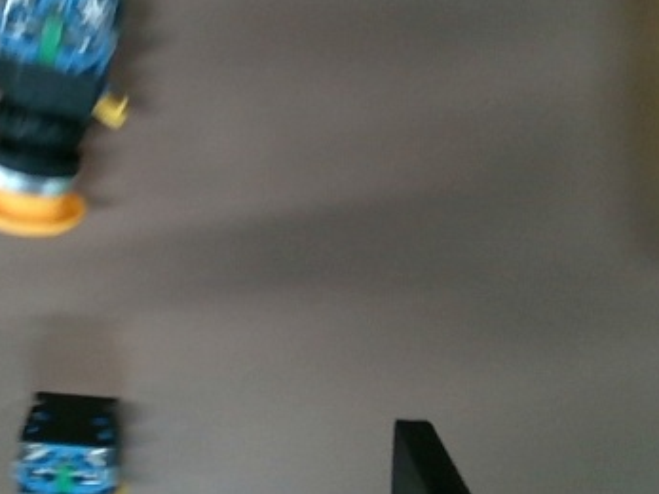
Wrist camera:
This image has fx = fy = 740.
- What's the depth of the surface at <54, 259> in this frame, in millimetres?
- 255 millimetres.
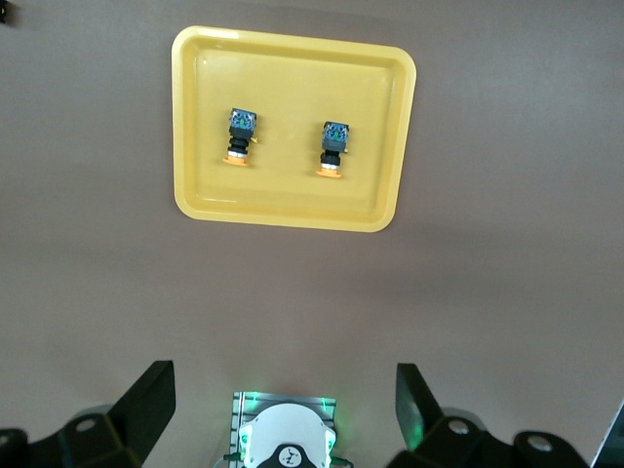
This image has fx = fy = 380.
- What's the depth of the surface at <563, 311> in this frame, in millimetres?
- 677 millimetres.
